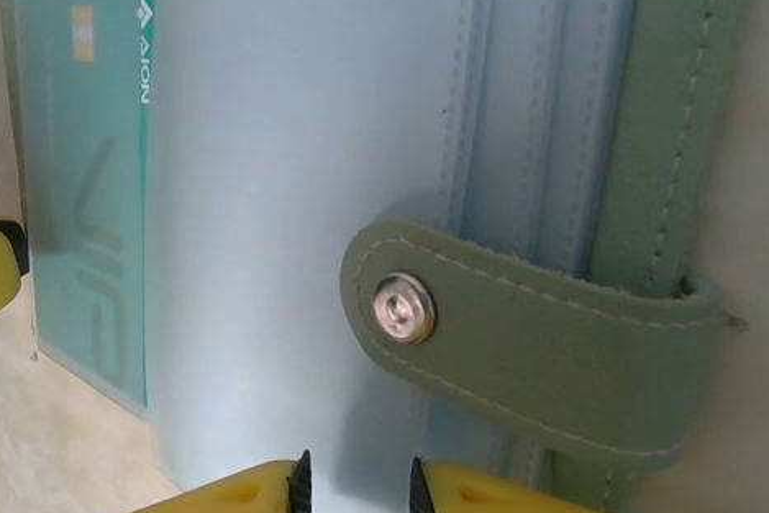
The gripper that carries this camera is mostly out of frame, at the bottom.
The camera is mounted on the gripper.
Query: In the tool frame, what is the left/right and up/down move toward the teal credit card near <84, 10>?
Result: left by 54 mm, then up by 60 mm
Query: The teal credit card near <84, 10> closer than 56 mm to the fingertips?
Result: no
